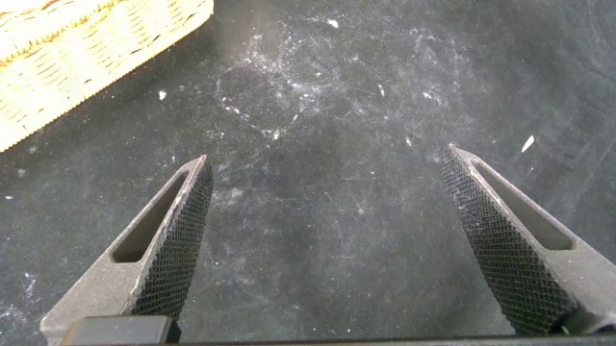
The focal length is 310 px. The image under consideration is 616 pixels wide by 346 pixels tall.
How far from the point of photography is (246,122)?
24.0 cm

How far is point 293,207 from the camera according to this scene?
0.227m

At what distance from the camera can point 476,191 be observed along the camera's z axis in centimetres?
9.7

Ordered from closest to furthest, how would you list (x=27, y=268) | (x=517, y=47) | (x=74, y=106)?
(x=27, y=268) < (x=74, y=106) < (x=517, y=47)

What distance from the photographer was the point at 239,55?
0.256 m

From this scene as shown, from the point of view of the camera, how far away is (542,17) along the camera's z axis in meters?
0.333

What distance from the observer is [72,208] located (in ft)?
0.659

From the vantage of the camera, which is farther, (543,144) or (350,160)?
(543,144)

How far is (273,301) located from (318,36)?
22.0 centimetres

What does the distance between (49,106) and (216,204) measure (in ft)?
0.418

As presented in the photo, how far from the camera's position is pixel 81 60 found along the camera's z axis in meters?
0.197

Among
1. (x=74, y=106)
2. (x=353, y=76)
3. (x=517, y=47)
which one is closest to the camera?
(x=74, y=106)

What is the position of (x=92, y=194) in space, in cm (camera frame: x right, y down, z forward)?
(-13.9, 1.5, 20.5)

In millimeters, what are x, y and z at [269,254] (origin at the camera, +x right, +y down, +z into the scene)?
(-22, 57, 215)

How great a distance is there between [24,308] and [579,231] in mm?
413

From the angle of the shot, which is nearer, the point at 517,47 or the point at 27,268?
the point at 27,268

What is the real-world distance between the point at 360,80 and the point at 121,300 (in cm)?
24.7

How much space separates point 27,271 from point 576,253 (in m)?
0.261

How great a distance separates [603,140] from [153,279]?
0.404m

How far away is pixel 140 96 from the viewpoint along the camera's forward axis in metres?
0.231

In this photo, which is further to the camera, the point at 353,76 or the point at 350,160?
the point at 353,76

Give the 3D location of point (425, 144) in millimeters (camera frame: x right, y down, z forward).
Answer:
(105, -23, 263)

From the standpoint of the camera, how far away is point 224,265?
207 mm
